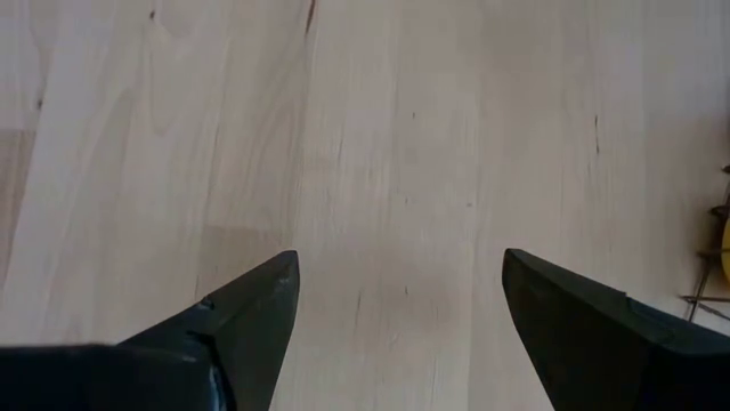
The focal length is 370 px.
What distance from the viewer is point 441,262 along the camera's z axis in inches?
7.54

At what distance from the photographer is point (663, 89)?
0.208m

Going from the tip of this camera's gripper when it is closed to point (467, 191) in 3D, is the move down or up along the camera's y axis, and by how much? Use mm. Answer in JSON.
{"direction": "up", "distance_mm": 26}

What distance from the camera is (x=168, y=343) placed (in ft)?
0.190

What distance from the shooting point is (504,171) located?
19.9 centimetres

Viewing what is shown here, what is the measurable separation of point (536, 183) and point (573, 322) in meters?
0.139

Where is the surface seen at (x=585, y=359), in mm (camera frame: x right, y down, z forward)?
(43, 30, 71)

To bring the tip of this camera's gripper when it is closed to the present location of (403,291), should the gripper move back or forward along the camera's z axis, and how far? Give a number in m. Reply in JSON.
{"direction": "forward", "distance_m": 0.080}

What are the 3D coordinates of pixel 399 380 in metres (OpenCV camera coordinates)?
(0.018, 0.088, 0.183)

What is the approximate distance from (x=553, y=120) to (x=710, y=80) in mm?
96

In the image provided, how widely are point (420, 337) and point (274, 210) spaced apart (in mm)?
99

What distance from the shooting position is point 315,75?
8.00 inches

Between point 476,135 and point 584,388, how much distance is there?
0.150 m

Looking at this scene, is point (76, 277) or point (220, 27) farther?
point (220, 27)

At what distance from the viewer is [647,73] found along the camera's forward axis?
0.209 m

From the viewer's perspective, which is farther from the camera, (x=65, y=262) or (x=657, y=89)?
(x=657, y=89)

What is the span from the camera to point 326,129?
199mm

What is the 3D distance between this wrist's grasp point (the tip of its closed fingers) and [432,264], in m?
0.087

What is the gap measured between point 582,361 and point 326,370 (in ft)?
0.448

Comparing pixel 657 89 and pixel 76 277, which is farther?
pixel 657 89

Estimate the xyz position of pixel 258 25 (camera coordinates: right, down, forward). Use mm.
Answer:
(-60, -100, 206)

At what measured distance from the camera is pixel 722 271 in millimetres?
195

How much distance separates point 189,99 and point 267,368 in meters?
0.167

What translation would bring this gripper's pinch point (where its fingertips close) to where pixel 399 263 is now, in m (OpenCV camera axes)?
(0.008, 0.012, 0.082)

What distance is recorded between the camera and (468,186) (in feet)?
0.648
